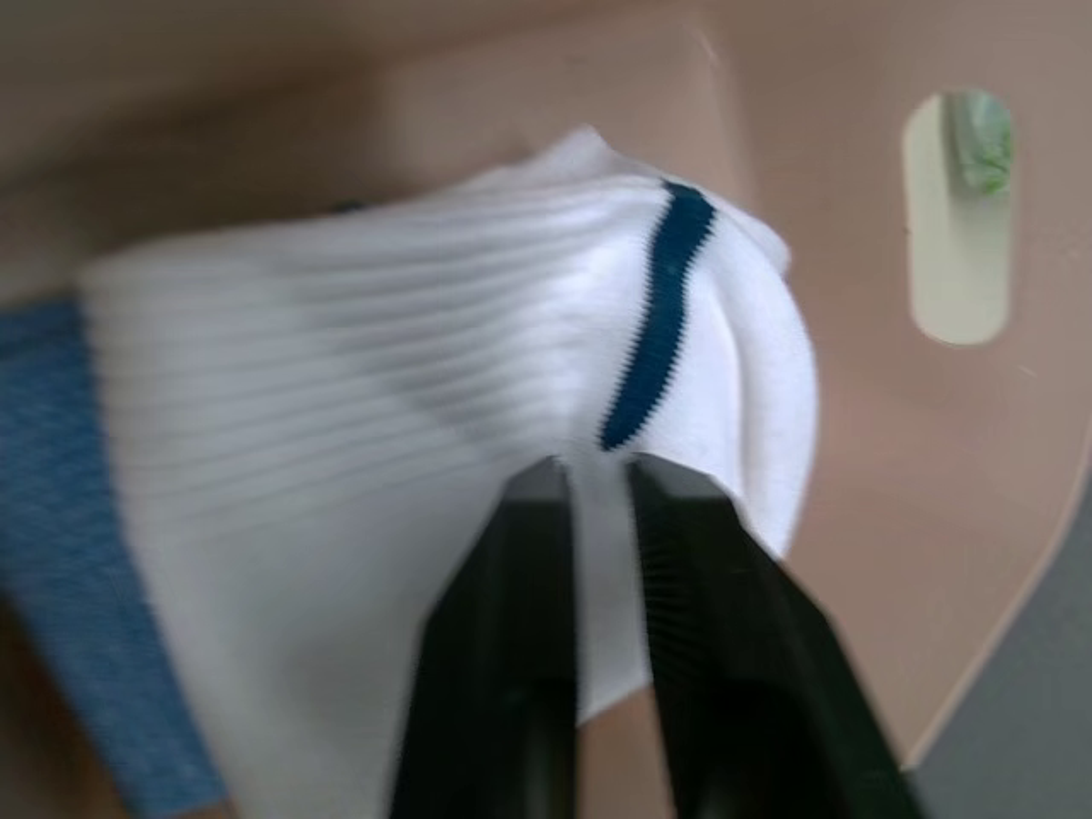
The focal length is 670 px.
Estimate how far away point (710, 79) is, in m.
0.174
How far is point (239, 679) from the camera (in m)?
0.090
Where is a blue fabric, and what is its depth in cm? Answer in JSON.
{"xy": [685, 229], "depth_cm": 10.8}
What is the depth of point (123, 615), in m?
0.087
